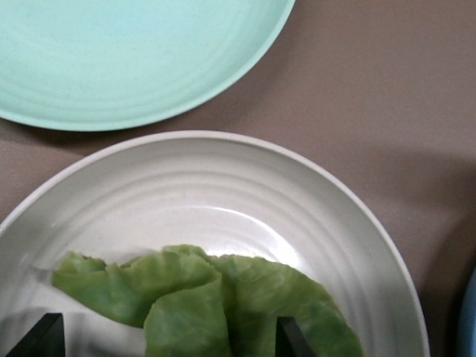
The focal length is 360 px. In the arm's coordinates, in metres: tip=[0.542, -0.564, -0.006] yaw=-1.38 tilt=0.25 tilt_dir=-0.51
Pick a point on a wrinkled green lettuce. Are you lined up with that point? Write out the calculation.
Wrinkled green lettuce: at (215, 318)
Spot straight below the gripper: (170, 333)
Error right in the picture ≈ 0.015 m
Error up in the picture ≈ 0.011 m
Picture right, in the arm's axes = (cos(yaw), sin(yaw)) = (cos(-1.38), sin(-1.38)) = (0.190, -0.982)
Picture up, in the arm's axes = (-sin(yaw), cos(yaw)) = (0.982, 0.190)
Move = error right × picture right + error up × picture up = 0.015 × (0.190, -0.982) + 0.011 × (0.982, 0.190) = (0.014, -0.013) m
Goal = tip + move = (0.542, -0.564) + (0.014, -0.013) = (0.556, -0.577) m
Distance to move = √(0.014² + (-0.013)²) = 0.019 m
Lined up (within 0.02 m)? 0.019 < 0.02, so yes
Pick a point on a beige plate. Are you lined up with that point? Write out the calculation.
Beige plate: at (200, 179)
Spot straight below the gripper: (170, 333)
Error right in the picture ≈ 0.013 m
Error up in the picture ≈ 0.069 m
Picture right, in the arm's axes = (cos(yaw), sin(yaw)) = (cos(-1.38), sin(-1.38)) = (0.190, -0.982)
Picture up, in the arm's axes = (-sin(yaw), cos(yaw)) = (0.982, 0.190)
Move = error right × picture right + error up × picture up = 0.013 × (0.190, -0.982) + 0.069 × (0.982, 0.190) = (0.070, 0.000) m
Goal = tip + move = (0.542, -0.564) + (0.070, 0.000) = (0.612, -0.564) m
Distance to move = √(0.070² + 0.000²) = 0.070 m
Lined up (within 0.02 m)? 0.070 ≥ 0.02, so no
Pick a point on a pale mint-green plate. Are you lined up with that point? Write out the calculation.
Pale mint-green plate: at (97, 46)
Spot straight below the gripper: (170, 333)
Error right in the picture ≈ -0.033 m
Error up in the picture ≈ 0.132 m
Picture right, in the arm's axes = (cos(yaw), sin(yaw)) = (cos(-1.38), sin(-1.38)) = (0.190, -0.982)
Picture up, in the arm's axes = (-sin(yaw), cos(yaw)) = (0.982, 0.190)
Move = error right × picture right + error up × picture up = -0.033 × (0.190, -0.982) + 0.132 × (0.982, 0.190) = (0.123, 0.057) m
Goal = tip + move = (0.542, -0.564) + (0.123, 0.057) = (0.665, -0.507) m
Distance to move = √(0.123² + 0.057²) = 0.136 m
Lined up (within 0.02 m)? 0.136 ≥ 0.02, so no
